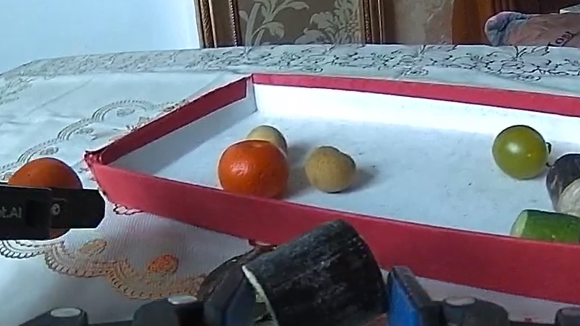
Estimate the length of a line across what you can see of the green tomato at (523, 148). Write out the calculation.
Actual size ≈ 3.2 cm
Edges: (502, 170), (539, 133)
Size in the image = sqrt((539 - 502)^2 + (170 - 133)^2) = 52 px
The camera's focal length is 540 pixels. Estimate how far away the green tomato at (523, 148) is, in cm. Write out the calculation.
Depth = focal length * actual size / size in the image = 540 * 3.2 / 52 = 33.2 cm
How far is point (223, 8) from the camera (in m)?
1.05
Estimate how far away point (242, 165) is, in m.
0.32
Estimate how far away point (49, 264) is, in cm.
28.0
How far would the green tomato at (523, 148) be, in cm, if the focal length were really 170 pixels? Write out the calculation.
Depth = focal length * actual size / size in the image = 170 * 3.2 / 52 = 10.5 cm
